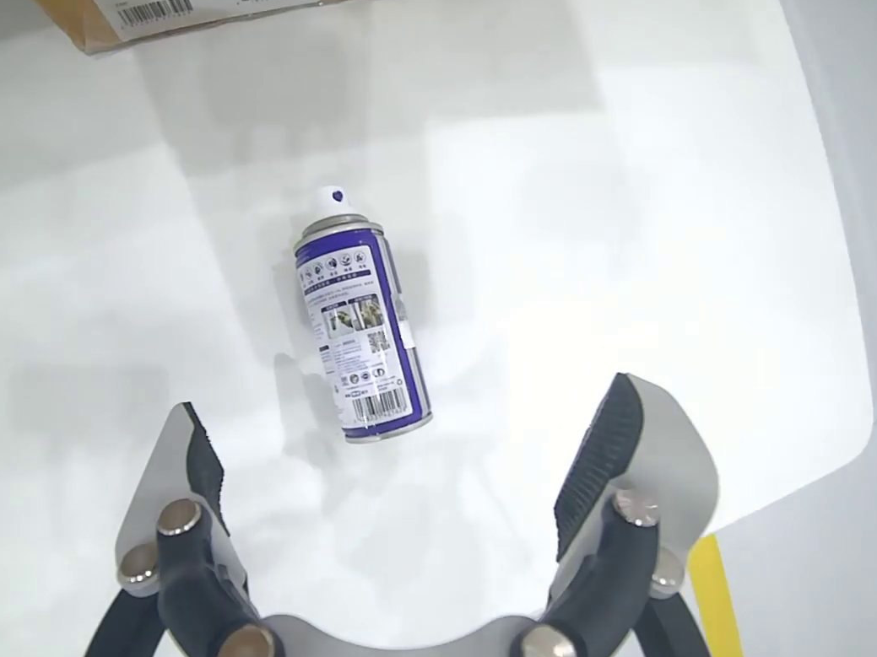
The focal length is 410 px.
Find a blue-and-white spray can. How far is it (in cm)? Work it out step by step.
Position in the image: (361, 330)
Edges: (331, 215), (390, 436)
Apparent size = √((390 - 331)² + (436 - 215)²) = 229 px
Actual size ≈ 9.8 cm
Distance = focal length · actual size / apparent size = 410 · 9.8 / 229 = 17.5 cm
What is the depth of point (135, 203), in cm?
19.6
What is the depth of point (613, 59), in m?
0.23
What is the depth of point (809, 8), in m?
0.97
